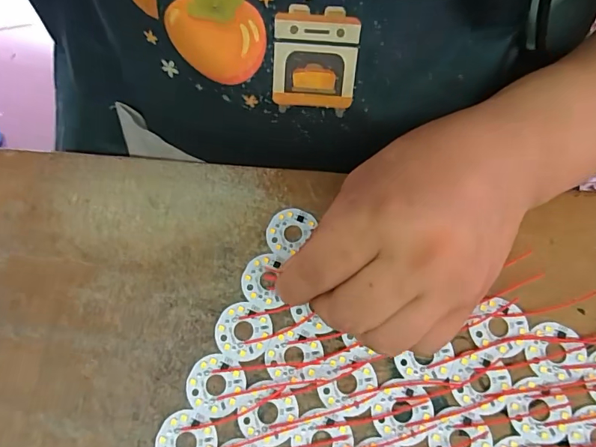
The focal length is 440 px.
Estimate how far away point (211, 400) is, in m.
0.227
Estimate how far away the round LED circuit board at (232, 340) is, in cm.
23.8
